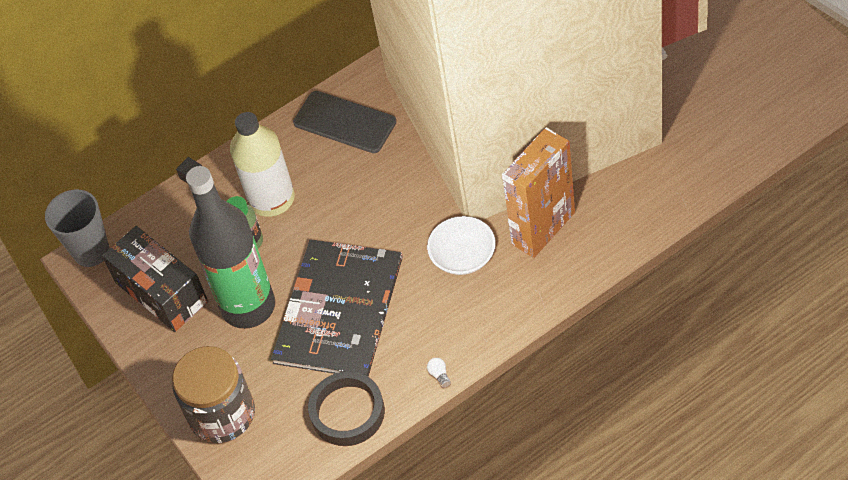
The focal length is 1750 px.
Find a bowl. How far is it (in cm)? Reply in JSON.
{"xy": [461, 245], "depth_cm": 237.5}
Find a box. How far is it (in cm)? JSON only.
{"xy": [155, 278], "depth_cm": 232.1}
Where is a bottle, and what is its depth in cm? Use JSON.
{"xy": [261, 167], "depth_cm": 234.8}
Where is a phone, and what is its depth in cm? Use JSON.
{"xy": [345, 121], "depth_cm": 251.0}
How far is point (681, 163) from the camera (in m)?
2.412
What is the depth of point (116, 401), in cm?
324.0
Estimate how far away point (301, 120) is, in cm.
252.0
